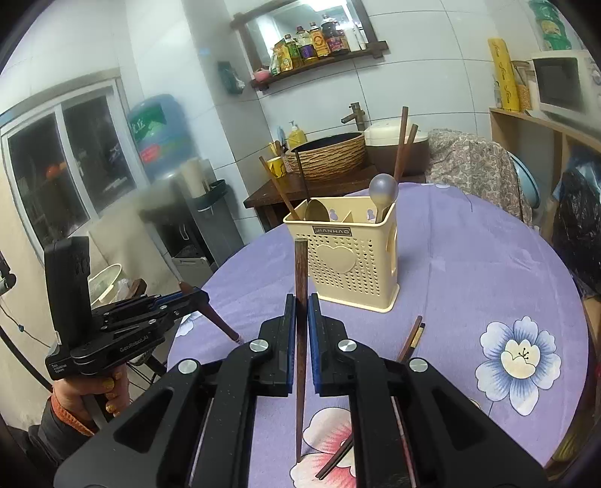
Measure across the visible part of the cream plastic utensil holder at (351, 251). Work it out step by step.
Real size ≈ 16.7 cm
Opposite edges: (339, 197), (343, 304)
Size in the image = √((343 − 339)² + (304 − 197)²) = 107 px
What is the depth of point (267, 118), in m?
1.232
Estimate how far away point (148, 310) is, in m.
0.190
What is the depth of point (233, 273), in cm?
53.3
